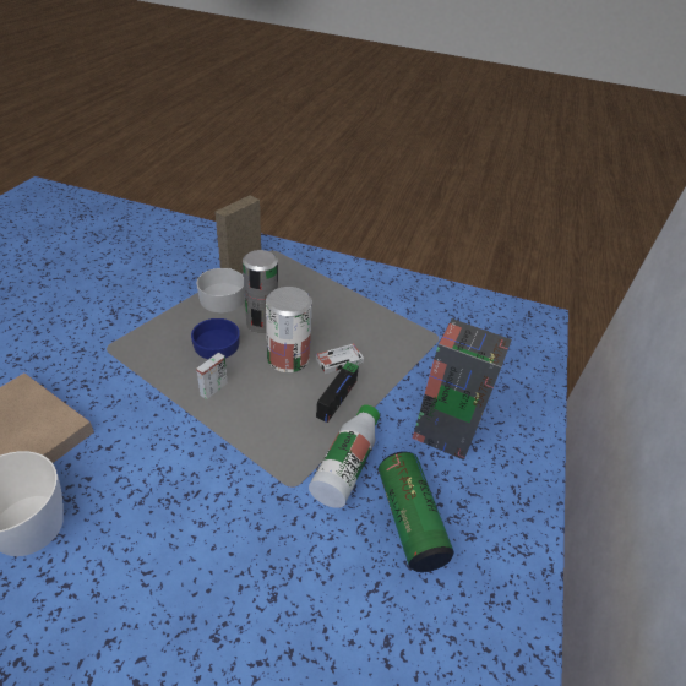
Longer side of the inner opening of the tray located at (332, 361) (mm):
61
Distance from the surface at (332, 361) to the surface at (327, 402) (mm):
118
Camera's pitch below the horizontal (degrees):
43
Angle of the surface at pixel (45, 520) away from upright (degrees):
8
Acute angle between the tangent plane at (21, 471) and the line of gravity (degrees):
9
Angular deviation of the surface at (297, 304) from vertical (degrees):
88
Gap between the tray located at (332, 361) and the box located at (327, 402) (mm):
18
